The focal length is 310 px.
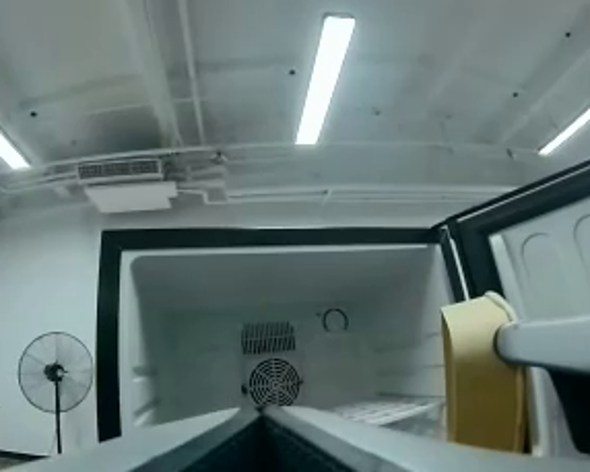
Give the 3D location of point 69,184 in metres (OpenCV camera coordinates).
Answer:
(-2.386, -0.595, 2.802)

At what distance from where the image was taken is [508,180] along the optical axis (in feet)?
14.391

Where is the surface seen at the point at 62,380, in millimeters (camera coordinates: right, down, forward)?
(-2105, 1326, 2205)

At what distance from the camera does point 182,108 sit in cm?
286.4

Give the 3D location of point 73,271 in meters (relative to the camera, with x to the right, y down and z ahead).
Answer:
(-2.441, 0.365, 2.912)

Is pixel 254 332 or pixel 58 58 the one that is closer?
pixel 254 332

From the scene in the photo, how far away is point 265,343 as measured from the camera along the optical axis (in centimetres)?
47.5

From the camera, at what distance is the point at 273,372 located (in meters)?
0.455

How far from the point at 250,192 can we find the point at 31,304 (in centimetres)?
275.0

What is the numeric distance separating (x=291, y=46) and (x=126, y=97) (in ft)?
5.152

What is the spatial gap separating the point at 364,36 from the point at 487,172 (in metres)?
2.893

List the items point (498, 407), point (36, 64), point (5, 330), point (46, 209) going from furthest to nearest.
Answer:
point (46, 209)
point (5, 330)
point (36, 64)
point (498, 407)

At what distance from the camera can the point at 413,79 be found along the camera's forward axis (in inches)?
127.65

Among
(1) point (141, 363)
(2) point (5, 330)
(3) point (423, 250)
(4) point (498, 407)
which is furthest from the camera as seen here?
(2) point (5, 330)

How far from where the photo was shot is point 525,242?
0.308 m

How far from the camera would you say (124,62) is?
219.9 centimetres

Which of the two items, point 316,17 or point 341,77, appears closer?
point 316,17

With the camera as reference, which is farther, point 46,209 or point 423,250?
point 46,209

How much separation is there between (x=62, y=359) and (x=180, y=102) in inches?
105.42

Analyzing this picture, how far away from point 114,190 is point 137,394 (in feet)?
10.135

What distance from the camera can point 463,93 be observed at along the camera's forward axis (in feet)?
11.527

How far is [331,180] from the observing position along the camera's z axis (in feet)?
12.230

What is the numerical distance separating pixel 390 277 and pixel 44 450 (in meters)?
3.814
